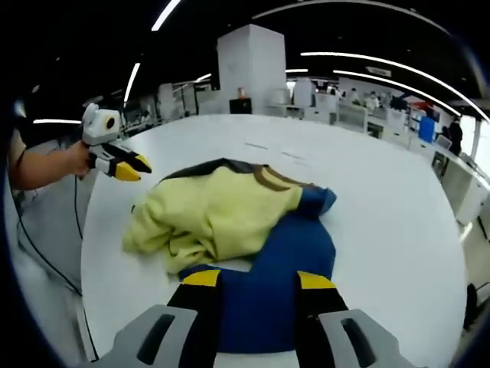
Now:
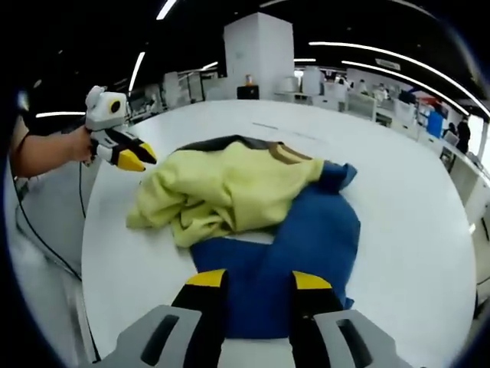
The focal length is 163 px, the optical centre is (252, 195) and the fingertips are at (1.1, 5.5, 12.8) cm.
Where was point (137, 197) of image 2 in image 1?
[130, 224]
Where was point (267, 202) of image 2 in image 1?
[245, 234]
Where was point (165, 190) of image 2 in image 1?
[154, 221]
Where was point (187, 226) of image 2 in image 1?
[176, 254]
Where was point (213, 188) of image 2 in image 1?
[197, 220]
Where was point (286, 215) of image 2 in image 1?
[264, 245]
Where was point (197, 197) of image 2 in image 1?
[182, 228]
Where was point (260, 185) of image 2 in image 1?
[240, 215]
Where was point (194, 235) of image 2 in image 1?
[181, 263]
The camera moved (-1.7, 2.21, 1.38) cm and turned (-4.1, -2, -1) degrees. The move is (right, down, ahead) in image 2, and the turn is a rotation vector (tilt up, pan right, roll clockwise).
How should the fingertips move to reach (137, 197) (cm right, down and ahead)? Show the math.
Match in image 1: (130, 224)
Lens distortion: too large to triangulate
Estimated depth ≈ 16.0 cm
Right of the camera ≈ -13.7 cm
Down from the camera ≈ 0.2 cm
Offset = (right, down, depth) − fingertips = (-13.7, 0.2, 16.0) − (1.1, 5.5, 12.8) = (-14.8, -5.3, 3.2) cm
If I closed now, would that point be between the fingertips? no
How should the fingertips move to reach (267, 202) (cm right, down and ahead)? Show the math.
Match in image 1: (245, 234)
Lens distortion: small
Corrected for the turn = (245, 234) rotated by (4.1, 2, 1) degrees = (250, 222)
Disparity in y = 222 − 202 = 20 px
Pixels from centre = 222 − 195 = 27 px
Depth = (focal length × move down − pixels from centre × move ahead) ÷ disparity = (163 × 2.21 − 27 × 1.38) ÷ 20 = (360.23 − 37.26) ÷ 20 = 322.97 ÷ 20 = 16.1 cm
Right of the camera = (x − centre x) × depth ÷ focal length = (267 − 252) × 16.1 ÷ 163 = 1.5 cm
Down from the camera = (y − centre y) × depth ÷ focal length = (202 − 195) × 16.1 ÷ 163 = 0.7 cm
Offset = (right, down, depth) − fingertips = (1.5, 0.7, 16.1) − (1.1, 5.5, 12.8) = (0.4, -4.8, 3.3) cm
If I closed now, would that point be between the fingertips? no
